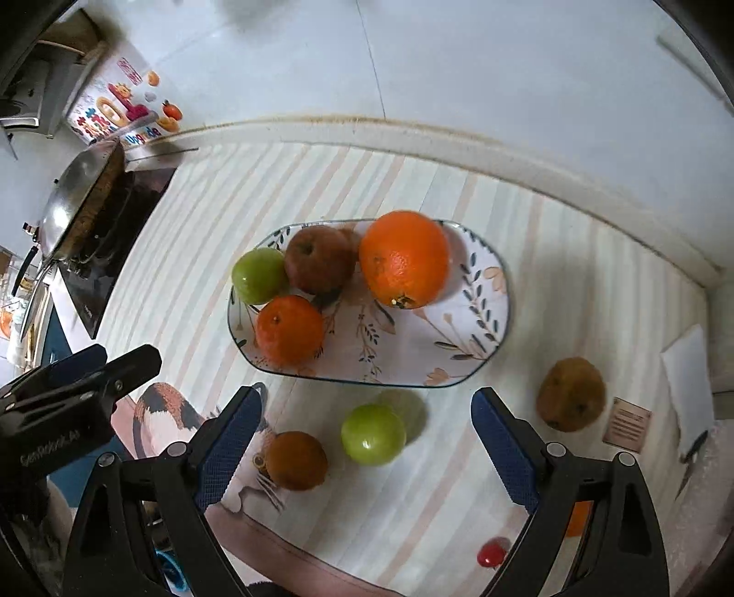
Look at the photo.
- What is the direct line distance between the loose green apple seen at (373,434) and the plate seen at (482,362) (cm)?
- The distance is about 10 centimeters.
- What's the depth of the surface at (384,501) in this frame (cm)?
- The camera is 22 centimeters from the surface at (384,501).
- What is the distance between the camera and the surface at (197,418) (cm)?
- Estimated at 28 centimeters.
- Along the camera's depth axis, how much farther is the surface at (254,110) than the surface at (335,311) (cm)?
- By about 6 centimeters.
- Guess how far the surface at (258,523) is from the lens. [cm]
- Roughly 23 centimeters from the viewpoint.
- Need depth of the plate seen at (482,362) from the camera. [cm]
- It's 22 centimeters away.
